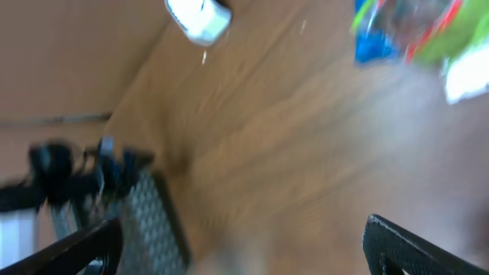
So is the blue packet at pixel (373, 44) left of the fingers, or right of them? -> Right, I think.
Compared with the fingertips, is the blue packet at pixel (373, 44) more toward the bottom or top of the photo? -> The blue packet at pixel (373, 44) is closer to the top edge than the fingertips.
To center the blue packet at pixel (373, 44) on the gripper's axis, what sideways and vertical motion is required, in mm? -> It's 181 mm to the right and 45 mm up.
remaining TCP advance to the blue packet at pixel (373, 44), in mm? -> Still 296 mm.
